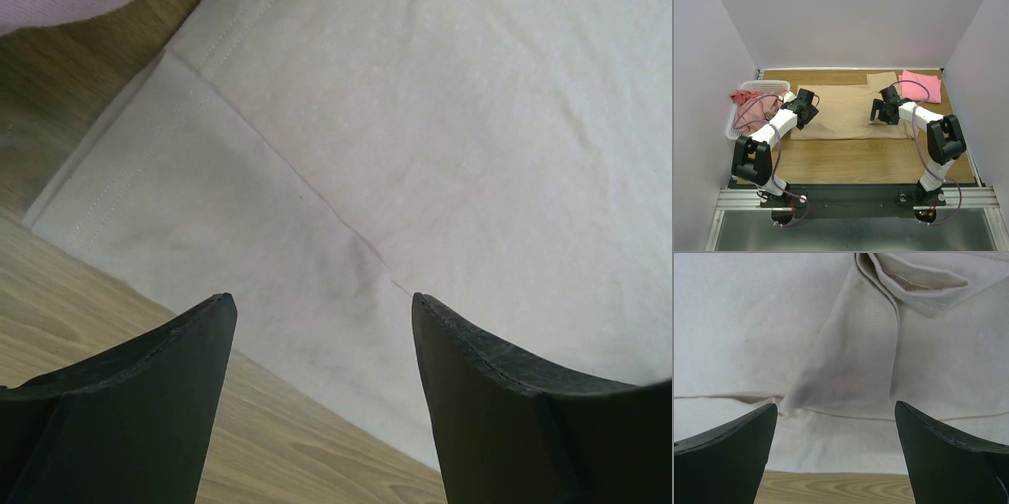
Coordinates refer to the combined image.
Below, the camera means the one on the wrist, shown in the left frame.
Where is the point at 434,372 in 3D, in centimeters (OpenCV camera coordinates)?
(2.9, 3.4, 12.3)

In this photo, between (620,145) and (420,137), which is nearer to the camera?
(420,137)

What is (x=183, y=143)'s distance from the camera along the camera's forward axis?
0.20 metres

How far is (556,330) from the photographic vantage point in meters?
0.31

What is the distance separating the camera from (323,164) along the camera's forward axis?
0.722ft

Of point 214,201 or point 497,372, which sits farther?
point 214,201

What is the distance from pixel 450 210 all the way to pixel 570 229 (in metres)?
0.10

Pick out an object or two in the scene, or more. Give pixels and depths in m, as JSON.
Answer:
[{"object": "cloth", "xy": [420, 157], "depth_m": 0.235}]

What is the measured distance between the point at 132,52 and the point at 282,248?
115mm

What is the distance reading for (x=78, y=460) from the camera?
0.06m

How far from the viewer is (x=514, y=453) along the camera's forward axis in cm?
6.9

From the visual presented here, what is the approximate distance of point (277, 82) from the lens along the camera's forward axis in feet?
0.66

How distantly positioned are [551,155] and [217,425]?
0.27 metres

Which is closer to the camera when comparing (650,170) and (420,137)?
(420,137)

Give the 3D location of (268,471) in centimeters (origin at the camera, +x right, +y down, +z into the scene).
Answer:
(-4.8, 14.5, 27.9)

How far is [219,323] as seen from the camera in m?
0.14

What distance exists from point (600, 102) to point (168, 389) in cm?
29.3

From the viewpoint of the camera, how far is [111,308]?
0.701 feet
